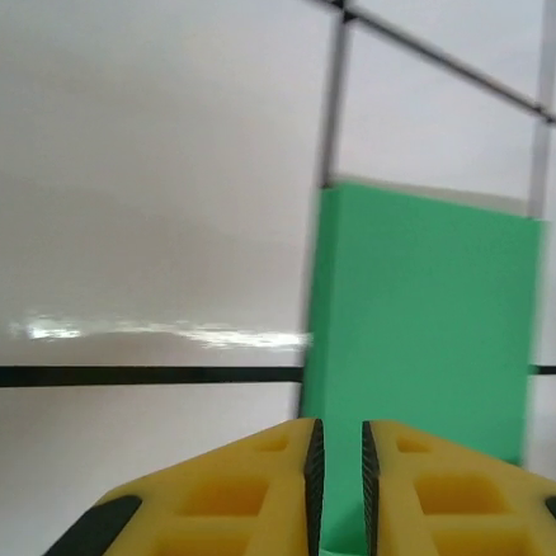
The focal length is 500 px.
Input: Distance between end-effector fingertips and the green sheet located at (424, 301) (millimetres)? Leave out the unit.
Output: 69
